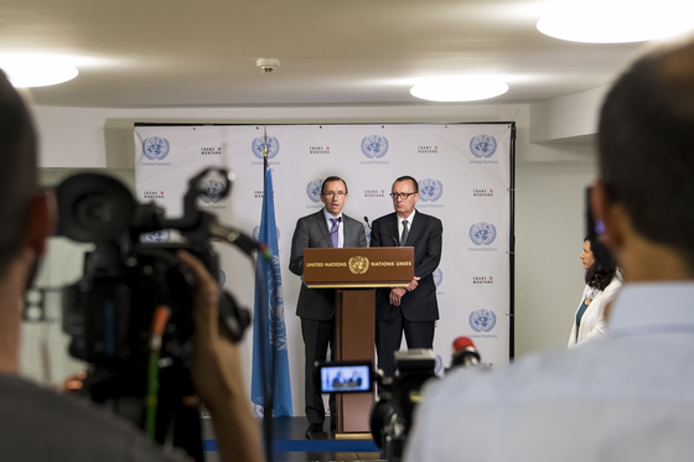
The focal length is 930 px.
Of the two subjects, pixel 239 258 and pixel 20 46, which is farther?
pixel 239 258

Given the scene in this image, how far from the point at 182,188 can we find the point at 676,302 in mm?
6736

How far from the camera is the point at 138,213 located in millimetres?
1089

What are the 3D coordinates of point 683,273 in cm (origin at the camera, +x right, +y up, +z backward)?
(29, -4, -83)

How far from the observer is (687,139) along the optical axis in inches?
31.4

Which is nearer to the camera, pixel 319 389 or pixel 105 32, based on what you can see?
pixel 319 389

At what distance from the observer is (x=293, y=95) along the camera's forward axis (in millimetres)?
7607

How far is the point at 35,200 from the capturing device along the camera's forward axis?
78 cm

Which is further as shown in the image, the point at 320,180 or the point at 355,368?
the point at 320,180

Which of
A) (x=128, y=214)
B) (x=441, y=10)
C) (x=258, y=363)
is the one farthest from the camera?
(x=258, y=363)

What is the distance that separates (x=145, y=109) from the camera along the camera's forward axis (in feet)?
26.7

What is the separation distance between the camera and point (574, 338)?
5.01 m

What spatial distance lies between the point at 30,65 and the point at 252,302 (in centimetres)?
306

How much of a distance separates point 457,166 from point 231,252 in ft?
6.52

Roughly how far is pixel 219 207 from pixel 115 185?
6.21m

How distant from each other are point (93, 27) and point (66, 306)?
13.0 feet

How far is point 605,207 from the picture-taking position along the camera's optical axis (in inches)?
34.3

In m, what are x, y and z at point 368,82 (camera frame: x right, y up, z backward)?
(0.15, 1.08, -6.89)

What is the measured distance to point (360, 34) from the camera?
198 inches

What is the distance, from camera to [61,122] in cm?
794

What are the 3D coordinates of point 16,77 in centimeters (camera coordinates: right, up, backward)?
(-209, 97, -584)

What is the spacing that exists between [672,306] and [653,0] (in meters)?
3.93

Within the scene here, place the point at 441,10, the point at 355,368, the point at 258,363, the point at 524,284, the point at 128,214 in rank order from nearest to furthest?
the point at 128,214 < the point at 355,368 < the point at 441,10 < the point at 258,363 < the point at 524,284
